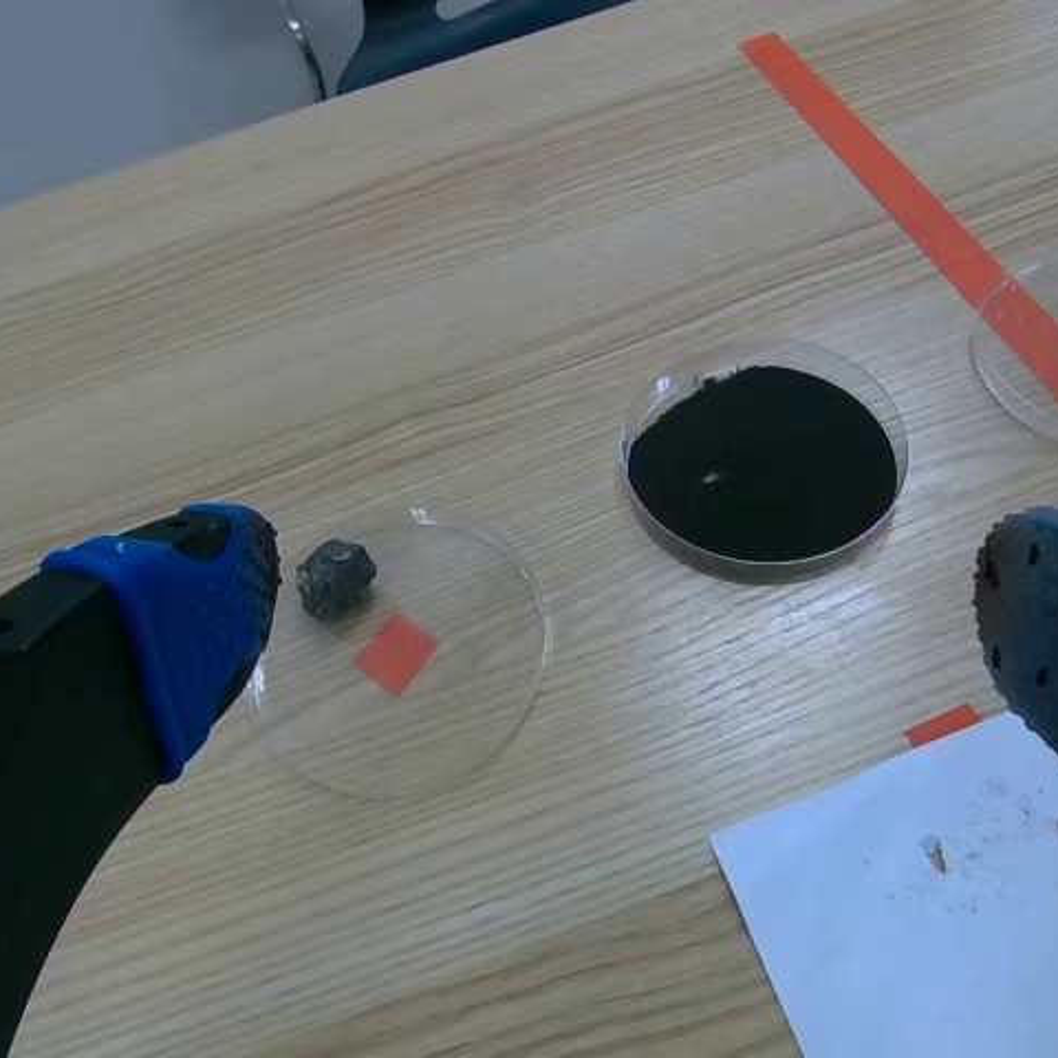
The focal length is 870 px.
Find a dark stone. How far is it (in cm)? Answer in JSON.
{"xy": [338, 574], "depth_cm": 25.8}
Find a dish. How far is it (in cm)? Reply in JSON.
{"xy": [488, 629], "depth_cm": 26.2}
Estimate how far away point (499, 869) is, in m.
0.23
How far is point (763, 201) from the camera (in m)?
0.34
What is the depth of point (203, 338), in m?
0.34
